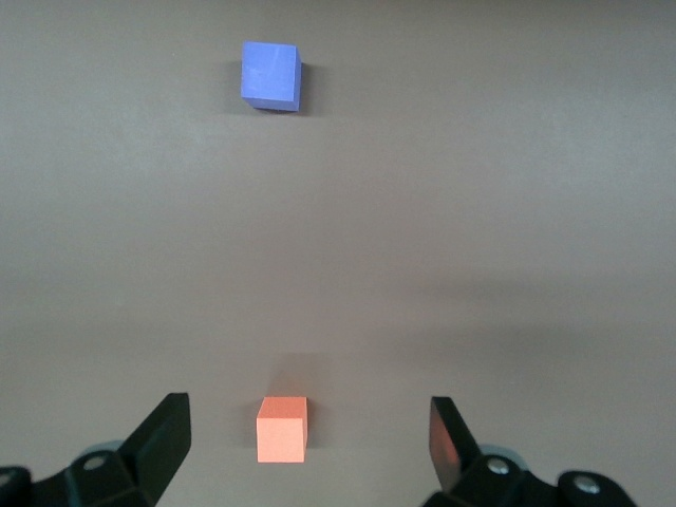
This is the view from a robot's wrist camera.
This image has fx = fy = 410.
Counting pixel rows from the top of the image, which of the purple block at <271, 75> or the orange block at <282, 429> has the lower row index? Answer: the purple block
If the image is revealed gradually from the bottom up, which of the orange block at <282, 429> or the purple block at <271, 75> appears first? Answer: the orange block
